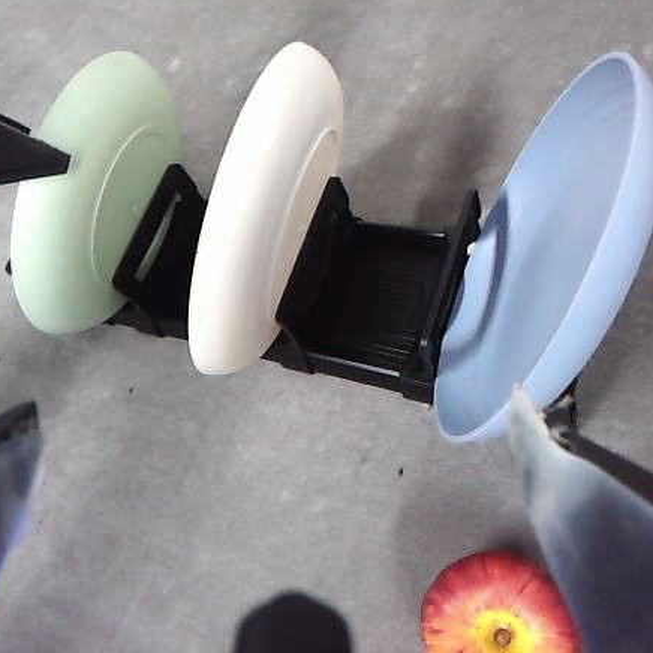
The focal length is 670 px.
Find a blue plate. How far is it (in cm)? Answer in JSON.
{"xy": [559, 249], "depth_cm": 35.3}
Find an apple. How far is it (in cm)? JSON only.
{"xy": [491, 601], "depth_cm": 30.1}
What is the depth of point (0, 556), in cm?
11.3
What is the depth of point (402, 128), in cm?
53.3
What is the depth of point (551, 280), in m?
0.345
